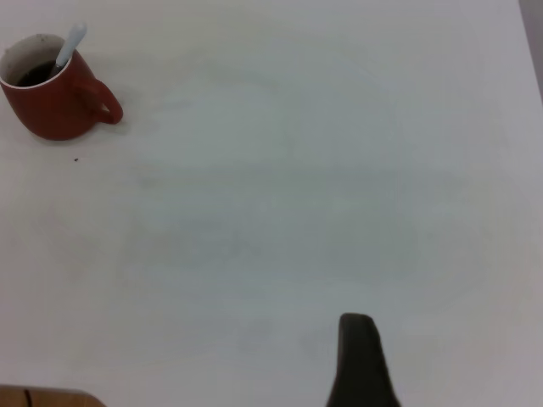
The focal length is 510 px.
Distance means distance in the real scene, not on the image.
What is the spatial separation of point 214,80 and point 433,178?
28.1 centimetres

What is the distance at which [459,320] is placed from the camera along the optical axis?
0.478 metres

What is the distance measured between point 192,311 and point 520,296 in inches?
12.14

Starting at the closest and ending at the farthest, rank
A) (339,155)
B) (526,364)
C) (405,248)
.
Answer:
(526,364) → (405,248) → (339,155)

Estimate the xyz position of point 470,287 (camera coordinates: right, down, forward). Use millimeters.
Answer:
(193, 76, 493)

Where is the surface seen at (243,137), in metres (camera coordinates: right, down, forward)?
(-0.027, -0.080, 0.585)

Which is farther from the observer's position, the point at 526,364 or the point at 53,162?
the point at 53,162

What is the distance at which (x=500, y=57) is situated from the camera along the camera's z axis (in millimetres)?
630

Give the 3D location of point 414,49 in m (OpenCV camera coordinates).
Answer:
(0.182, -0.195, 0.640)

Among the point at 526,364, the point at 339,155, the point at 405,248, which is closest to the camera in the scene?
the point at 526,364

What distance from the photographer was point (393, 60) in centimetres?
63.3

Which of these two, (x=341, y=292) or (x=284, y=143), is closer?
(x=341, y=292)

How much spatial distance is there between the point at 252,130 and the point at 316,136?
0.073 metres

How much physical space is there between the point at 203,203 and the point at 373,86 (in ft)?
0.818

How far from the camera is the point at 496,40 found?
644 mm

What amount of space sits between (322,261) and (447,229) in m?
0.131

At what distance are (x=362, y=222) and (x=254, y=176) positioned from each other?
0.411 feet

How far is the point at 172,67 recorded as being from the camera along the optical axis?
2.093ft

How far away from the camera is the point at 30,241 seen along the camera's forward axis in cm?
53.1

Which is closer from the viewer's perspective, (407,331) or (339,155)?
(407,331)

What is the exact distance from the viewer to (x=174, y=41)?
0.659m

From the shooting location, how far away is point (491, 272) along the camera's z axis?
19.68 inches

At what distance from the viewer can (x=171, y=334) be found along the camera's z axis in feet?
1.575
